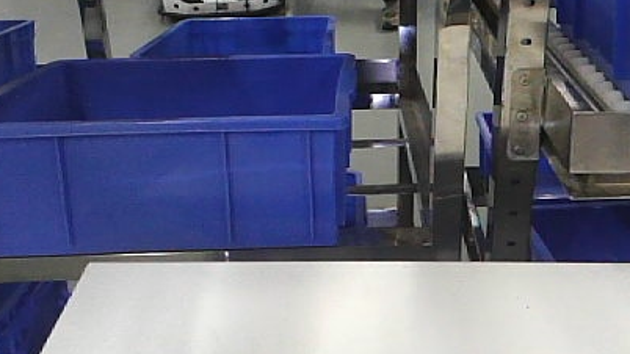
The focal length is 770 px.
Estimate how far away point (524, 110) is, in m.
0.944
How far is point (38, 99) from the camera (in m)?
1.134
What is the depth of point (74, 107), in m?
1.235
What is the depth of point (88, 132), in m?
0.913
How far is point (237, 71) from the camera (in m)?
1.230
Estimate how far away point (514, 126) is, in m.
0.950
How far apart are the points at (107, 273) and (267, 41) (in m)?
0.851
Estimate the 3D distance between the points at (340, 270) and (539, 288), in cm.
21.7
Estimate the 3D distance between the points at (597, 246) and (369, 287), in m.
0.752
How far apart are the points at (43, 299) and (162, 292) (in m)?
0.629
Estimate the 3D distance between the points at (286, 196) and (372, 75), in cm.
77.9
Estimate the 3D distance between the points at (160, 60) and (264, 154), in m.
0.390
